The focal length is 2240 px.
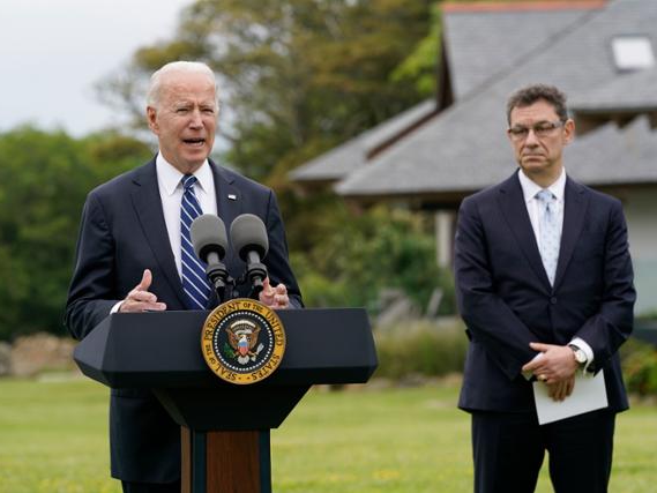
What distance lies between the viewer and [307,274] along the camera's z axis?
194ft

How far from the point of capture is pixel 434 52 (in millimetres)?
74089

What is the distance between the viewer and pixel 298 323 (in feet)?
22.0

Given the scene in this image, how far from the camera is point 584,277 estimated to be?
8.71 m

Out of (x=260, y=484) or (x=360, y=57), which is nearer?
(x=260, y=484)

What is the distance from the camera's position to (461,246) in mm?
8903

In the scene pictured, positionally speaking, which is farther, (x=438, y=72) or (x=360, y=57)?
(x=360, y=57)

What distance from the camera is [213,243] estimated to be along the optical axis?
6812 millimetres

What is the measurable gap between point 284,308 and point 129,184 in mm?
1205

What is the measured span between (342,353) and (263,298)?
1.08 ft

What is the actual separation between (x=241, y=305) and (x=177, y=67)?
133 cm

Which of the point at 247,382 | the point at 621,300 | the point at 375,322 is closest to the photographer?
the point at 247,382

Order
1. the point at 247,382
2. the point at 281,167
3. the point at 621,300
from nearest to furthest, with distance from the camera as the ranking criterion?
the point at 247,382
the point at 621,300
the point at 281,167

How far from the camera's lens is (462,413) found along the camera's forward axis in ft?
107

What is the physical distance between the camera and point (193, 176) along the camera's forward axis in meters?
7.77

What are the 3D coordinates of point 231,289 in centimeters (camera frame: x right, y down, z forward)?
(-29, 13, 679)

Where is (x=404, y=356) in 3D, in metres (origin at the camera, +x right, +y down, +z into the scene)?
(1.46, 2.10, 42.90)

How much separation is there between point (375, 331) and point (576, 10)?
604 inches

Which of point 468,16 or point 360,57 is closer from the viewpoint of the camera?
point 468,16

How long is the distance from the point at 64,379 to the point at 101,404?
16.7 m

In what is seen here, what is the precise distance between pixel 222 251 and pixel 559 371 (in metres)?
2.00

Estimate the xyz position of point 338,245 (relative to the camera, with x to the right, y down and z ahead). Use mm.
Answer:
(273, -30, 58872)

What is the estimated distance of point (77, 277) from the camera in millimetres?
7660
